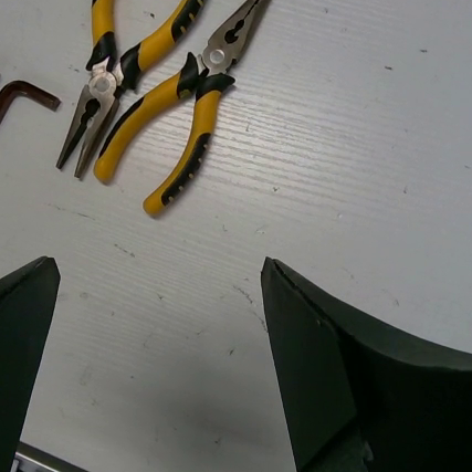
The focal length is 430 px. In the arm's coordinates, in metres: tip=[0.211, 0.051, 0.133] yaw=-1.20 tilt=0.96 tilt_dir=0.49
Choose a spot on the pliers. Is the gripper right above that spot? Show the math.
Pliers: at (114, 75)
Going straight down, the gripper lands at: (198, 259)
Offset right in the picture ~ -0.054 m
Offset up in the picture ~ 0.117 m
Picture right, in the arm's axes = (cos(yaw), sin(yaw)) = (cos(-1.20), sin(-1.20)) = (0.362, -0.932)
Picture up, in the arm's axes = (-sin(yaw), cos(yaw)) = (0.932, 0.362)
Move = offset right * picture right + offset up * picture up = -0.054 * (0.362, -0.932) + 0.117 * (0.932, 0.362) = (0.089, 0.093) m
Goal = tip + move = (0.211, 0.051) + (0.089, 0.093) = (0.300, 0.144) m
Distance to move = sqrt(0.089**2 + 0.093**2) = 0.129 m
Lined up (within 0.02 m)? 0.129 >= 0.02, so no
